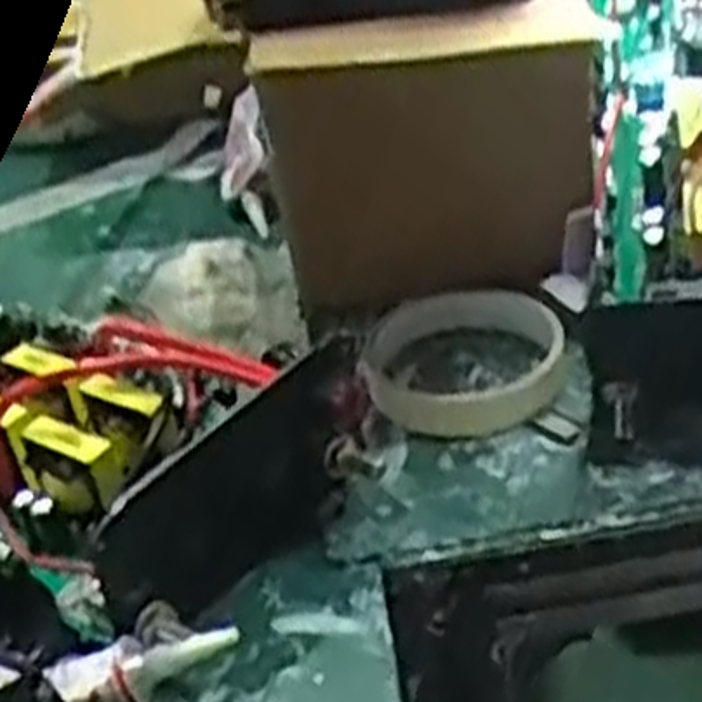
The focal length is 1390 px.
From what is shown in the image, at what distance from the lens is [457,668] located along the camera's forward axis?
55.3 cm

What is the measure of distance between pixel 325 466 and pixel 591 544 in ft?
0.347

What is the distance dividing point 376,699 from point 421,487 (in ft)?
0.350

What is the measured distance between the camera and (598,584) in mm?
530

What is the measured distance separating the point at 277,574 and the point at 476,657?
94 millimetres

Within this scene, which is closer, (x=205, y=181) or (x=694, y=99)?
(x=694, y=99)

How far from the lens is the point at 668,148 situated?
59.7 cm

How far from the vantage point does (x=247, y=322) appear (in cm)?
68.0

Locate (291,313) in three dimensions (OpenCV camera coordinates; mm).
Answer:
(-29, -18, 677)

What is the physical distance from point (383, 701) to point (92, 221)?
394 millimetres

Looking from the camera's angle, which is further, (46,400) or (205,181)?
(205,181)

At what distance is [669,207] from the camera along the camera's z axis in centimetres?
57.3

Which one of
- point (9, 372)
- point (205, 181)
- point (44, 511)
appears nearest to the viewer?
point (44, 511)

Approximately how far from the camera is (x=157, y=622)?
474mm

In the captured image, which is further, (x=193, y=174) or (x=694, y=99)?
(x=193, y=174)

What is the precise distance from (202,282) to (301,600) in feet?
0.804

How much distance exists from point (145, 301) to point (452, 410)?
0.660 ft

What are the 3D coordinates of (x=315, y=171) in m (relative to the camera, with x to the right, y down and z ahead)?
(-0.016, -0.081, 0.638)

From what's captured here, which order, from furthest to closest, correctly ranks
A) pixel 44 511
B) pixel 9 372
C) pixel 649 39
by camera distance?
pixel 649 39
pixel 9 372
pixel 44 511

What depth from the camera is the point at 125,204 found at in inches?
30.58

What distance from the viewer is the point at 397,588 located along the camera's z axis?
52.2 centimetres

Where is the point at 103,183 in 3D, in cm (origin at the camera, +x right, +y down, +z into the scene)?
(-13.8, -9.3, 80.0)

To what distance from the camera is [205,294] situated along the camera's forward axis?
0.700 metres
